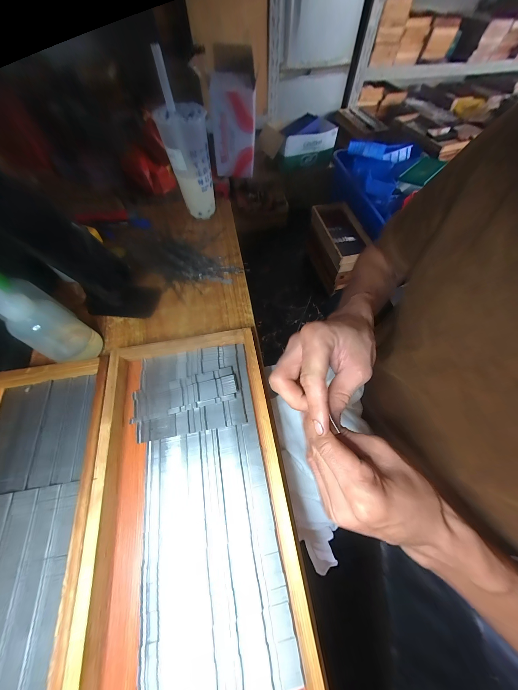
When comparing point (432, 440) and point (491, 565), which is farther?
point (432, 440)

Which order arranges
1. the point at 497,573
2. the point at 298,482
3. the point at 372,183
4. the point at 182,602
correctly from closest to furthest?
the point at 497,573, the point at 182,602, the point at 298,482, the point at 372,183

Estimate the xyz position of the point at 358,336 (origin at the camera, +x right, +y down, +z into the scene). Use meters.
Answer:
(0.095, -0.008, 0.213)

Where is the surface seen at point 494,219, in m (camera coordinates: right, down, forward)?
(0.195, -0.104, 0.185)

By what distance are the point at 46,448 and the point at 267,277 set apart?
1328 millimetres

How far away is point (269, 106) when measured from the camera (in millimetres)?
1650

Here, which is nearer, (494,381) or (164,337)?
(494,381)

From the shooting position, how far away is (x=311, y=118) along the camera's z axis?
1.59m

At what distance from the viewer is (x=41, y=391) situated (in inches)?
12.34

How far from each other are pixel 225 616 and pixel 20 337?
36.9cm

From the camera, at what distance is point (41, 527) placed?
23.8cm

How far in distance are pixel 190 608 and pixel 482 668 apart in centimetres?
66.2

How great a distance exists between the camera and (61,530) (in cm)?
23.7

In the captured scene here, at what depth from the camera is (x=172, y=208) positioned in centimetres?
51.9

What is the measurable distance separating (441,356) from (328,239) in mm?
1171

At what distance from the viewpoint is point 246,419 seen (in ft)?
0.95

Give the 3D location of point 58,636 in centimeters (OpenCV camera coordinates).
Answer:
(-16.7, 24.3, 18.6)

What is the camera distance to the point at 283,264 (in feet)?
4.69

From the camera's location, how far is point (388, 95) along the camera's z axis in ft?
5.81

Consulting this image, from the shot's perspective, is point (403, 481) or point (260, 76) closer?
point (403, 481)

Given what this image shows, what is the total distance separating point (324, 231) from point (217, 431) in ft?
4.16

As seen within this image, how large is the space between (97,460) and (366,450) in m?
0.28

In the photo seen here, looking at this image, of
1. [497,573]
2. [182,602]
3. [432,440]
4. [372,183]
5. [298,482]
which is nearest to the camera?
[497,573]
